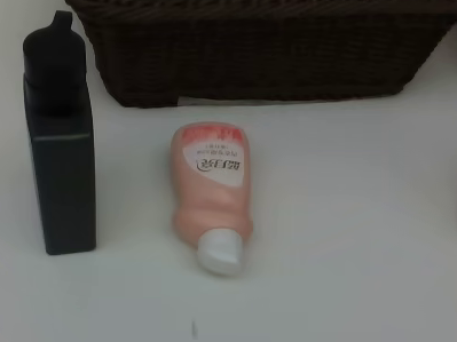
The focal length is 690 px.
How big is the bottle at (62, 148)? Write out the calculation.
Real size ~ 14.0 cm
Edges: (49, 25), (73, 251)
Apparent size = sqrt((73 - 49)**2 + (251 - 25)**2) = 227 px
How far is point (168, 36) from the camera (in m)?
0.468
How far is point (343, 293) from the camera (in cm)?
44.5
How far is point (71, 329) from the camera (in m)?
0.416
